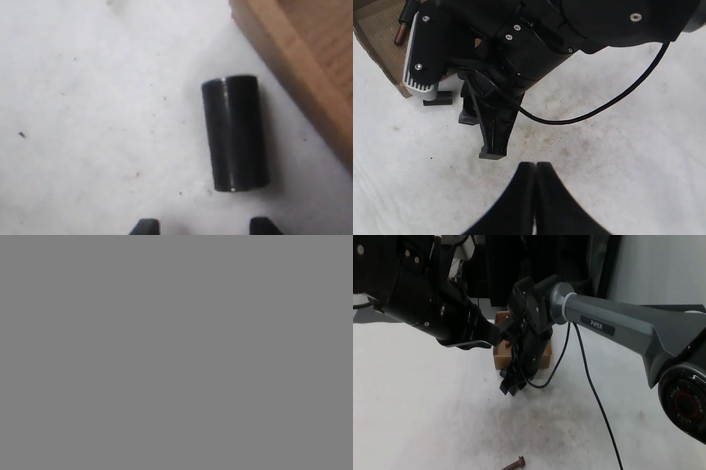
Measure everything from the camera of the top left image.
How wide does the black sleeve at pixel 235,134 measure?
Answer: 1.7 cm
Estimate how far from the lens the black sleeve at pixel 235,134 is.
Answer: 11.0 cm
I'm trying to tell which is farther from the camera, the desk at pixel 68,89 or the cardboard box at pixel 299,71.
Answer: the desk
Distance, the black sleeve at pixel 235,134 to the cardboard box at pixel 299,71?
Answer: 3.3 cm
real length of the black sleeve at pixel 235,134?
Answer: 3.4 cm
